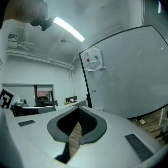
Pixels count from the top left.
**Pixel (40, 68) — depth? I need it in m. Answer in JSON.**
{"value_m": 1.678}

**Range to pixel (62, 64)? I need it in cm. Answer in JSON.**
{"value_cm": 247.2}

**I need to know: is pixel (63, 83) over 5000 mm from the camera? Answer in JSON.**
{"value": false}

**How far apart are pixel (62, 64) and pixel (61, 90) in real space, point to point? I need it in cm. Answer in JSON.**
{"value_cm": 144.4}

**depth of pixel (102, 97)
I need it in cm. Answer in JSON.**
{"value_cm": 48.0}

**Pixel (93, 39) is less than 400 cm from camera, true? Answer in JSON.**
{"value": true}

